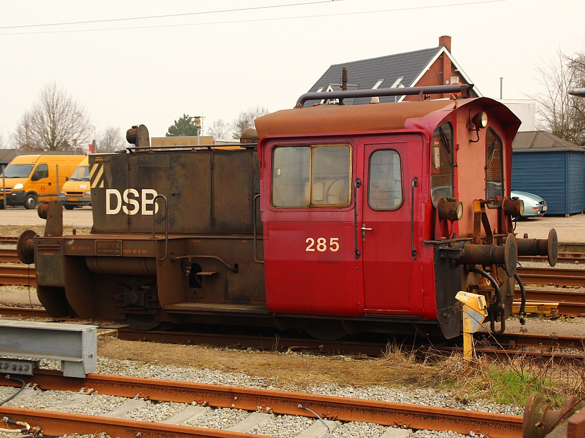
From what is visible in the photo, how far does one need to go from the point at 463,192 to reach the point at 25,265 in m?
10.9

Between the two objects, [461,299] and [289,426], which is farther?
[461,299]

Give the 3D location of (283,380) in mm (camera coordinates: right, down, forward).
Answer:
(-86, 1536, 6273)

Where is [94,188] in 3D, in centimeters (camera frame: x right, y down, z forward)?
(-284, -43, 945)

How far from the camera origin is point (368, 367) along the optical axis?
6727 millimetres

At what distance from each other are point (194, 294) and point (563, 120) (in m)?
32.5

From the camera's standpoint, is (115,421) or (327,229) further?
(327,229)

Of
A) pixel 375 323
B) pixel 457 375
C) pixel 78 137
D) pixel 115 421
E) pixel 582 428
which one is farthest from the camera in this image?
pixel 78 137

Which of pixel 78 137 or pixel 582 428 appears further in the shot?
pixel 78 137

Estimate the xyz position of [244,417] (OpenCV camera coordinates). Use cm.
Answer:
(-39, 163, 540)

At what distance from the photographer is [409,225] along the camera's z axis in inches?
262

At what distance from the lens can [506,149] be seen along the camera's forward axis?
28.6 feet

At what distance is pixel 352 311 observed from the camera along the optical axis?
7.01m

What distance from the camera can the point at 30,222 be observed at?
82.6 feet

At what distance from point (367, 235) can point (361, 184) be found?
0.54 metres

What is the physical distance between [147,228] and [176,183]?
0.80 m

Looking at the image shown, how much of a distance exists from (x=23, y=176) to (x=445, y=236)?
29750 millimetres

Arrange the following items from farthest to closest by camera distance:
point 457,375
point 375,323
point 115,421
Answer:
point 375,323 → point 457,375 → point 115,421

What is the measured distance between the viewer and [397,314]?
6.84 m

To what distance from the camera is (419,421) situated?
202 inches

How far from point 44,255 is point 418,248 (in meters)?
5.13

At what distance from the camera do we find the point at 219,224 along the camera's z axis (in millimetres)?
8686

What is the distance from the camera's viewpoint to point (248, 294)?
8.19 metres
